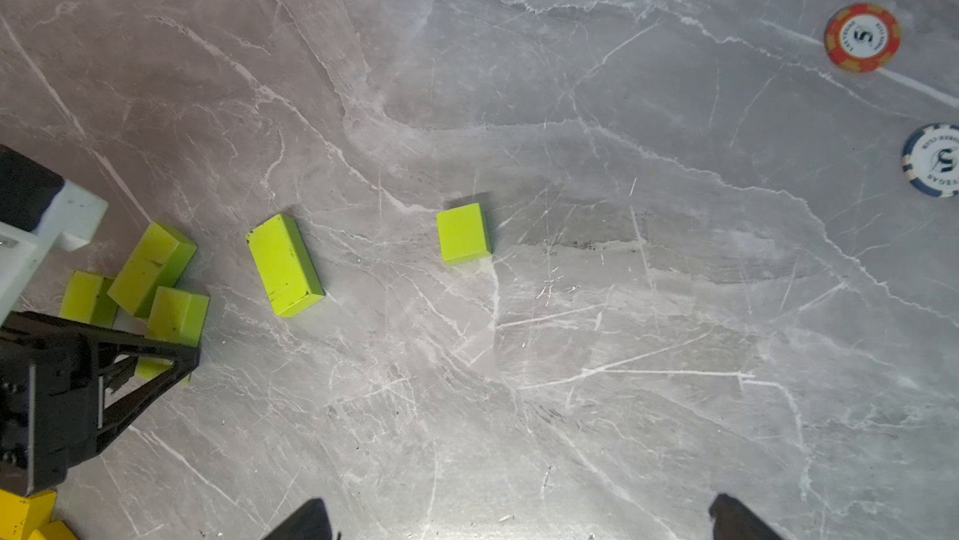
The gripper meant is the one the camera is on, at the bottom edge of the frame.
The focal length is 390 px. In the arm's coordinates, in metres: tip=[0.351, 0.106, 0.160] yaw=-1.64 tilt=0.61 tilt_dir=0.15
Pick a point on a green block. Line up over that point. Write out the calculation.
Green block: pixel (164, 251)
Going straight down, the gripper lands at: (560, 419)
Gap right in the picture ≈ -0.283 m
Gap up in the picture ≈ 0.105 m
Picture right, in the arm's axes = (cos(yaw), sin(yaw)) = (cos(-1.64), sin(-1.64)) = (-0.069, -0.998)
Picture up, in the arm's axes = (-sin(yaw), cos(yaw)) = (0.998, -0.069)
Move = gap right × picture right + gap up × picture up = -0.283 × (-0.069, -0.998) + 0.105 × (0.998, -0.069) = (0.124, 0.275) m
Target = tip + move = (0.351, 0.106) + (0.124, 0.275) = (0.475, 0.381) m
Distance to move = √(0.124² + 0.275²) = 0.302 m
Lined up before moving (within 0.02 m)? 0.302 ≥ 0.02, so no
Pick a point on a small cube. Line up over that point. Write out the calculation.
Small cube: pixel (462, 229)
Going straight down, the gripper lands at: (560, 419)
Gap right in the picture ≈ -0.060 m
Gap up in the picture ≈ 0.111 m
Picture right, in the arm's axes = (cos(yaw), sin(yaw)) = (cos(-1.64), sin(-1.64)) = (-0.069, -0.998)
Picture up, in the arm's axes = (-sin(yaw), cos(yaw)) = (0.998, -0.069)
Move = gap right × picture right + gap up × picture up = -0.060 × (-0.069, -0.998) + 0.111 × (0.998, -0.069) = (0.115, 0.052) m
Target = tip + move = (0.351, 0.106) + (0.115, 0.052) = (0.466, 0.158) m
Distance to move = √(0.115² + 0.052²) = 0.126 m
Lined up before moving (within 0.02 m)? 0.126 ≥ 0.02, so no
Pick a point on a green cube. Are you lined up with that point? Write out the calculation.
Green cube: pixel (87, 303)
Going straight down, the gripper lands at: (560, 419)
Gap right in the picture ≈ -0.347 m
Gap up in the picture ≈ 0.070 m
Picture right, in the arm's axes = (cos(yaw), sin(yaw)) = (cos(-1.64), sin(-1.64)) = (-0.069, -0.998)
Picture up, in the arm's axes = (-sin(yaw), cos(yaw)) = (0.998, -0.069)
Move = gap right × picture right + gap up × picture up = -0.347 × (-0.069, -0.998) + 0.070 × (0.998, -0.069) = (0.094, 0.341) m
Target = tip + move = (0.351, 0.106) + (0.094, 0.341) = (0.445, 0.447) m
Distance to move = √(0.094² + 0.341²) = 0.354 m
Lined up (within 0.02 m)? 0.354 ≥ 0.02, so no
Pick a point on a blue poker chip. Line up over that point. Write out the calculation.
Blue poker chip: pixel (942, 153)
Going straight down, the gripper lands at: (560, 419)
Gap right in the picture ≈ 0.223 m
Gap up in the picture ≈ 0.147 m
Picture right, in the arm's axes = (cos(yaw), sin(yaw)) = (cos(-1.64), sin(-1.64)) = (-0.069, -0.998)
Picture up, in the arm's axes = (-sin(yaw), cos(yaw)) = (0.998, -0.069)
Move = gap right × picture right + gap up × picture up = 0.223 × (-0.069, -0.998) + 0.147 × (0.998, -0.069) = (0.131, -0.233) m
Target = tip + move = (0.351, 0.106) + (0.131, -0.233) = (0.482, -0.127) m
Distance to move = √(0.131² + (-0.233)²) = 0.267 m
Lined up before moving (within 0.02 m)? 0.267 ≥ 0.02, so no
